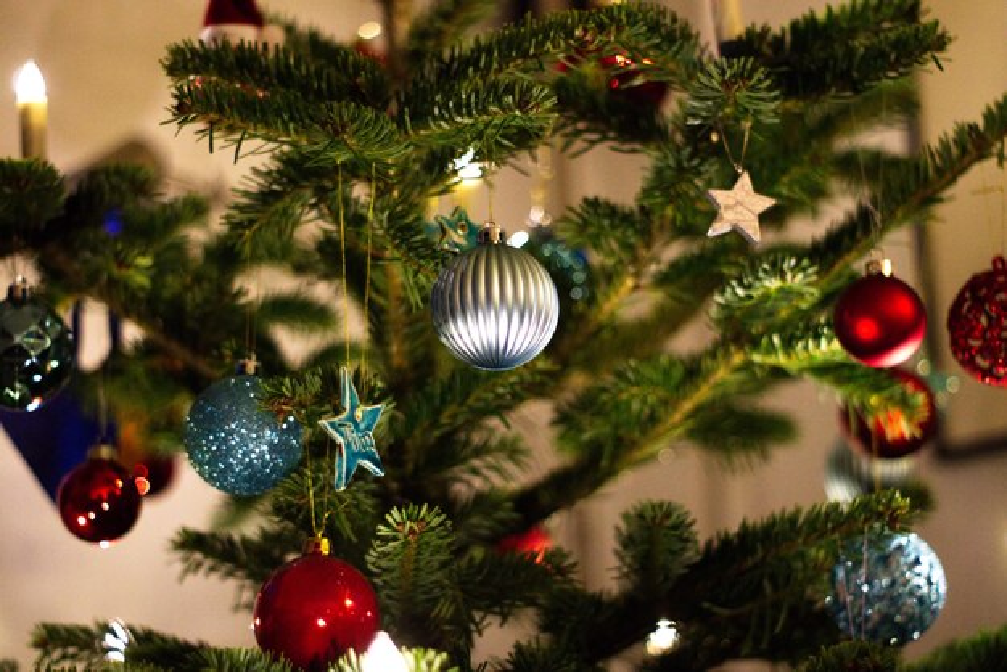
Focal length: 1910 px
<question>Pick the nearer of the point at (604,121) and the silver ribbed bauble at pixel (494,304).</question>
<answer>It looks like the silver ribbed bauble at pixel (494,304) is nearer.</answer>
<question>Work out how far the shiny red ball ornament at pixel (880,319) is from the blue glitter bauble at pixel (240,439). [millimeters]</question>
<answer>Around 339 mm, point to point.</answer>
<question>Tell me the distance between the camera and the point at (845,237). [millimeters]</question>
<answer>Its depth is about 1065 mm.</answer>
<question>For this image, determine the depth of the point at (335,251). [millimeters]</question>
<answer>That's 1055 mm.</answer>
<question>what's the real distance the point at (604,121) to the silver ribbed bauble at pixel (494,304)
[millimeters]</question>
<answer>Around 210 mm.</answer>
<question>Give the depth of the blue star ornament at pixel (354,434) relative to the camera. [millimeters]</question>
<answer>That's 913 mm.</answer>
<question>What is the true 3D distance from the blue star ornament at pixel (354,434) to the gold hanging string at pixel (367,274) (millimeters)?</question>
<answer>Estimated: 96 mm.</answer>
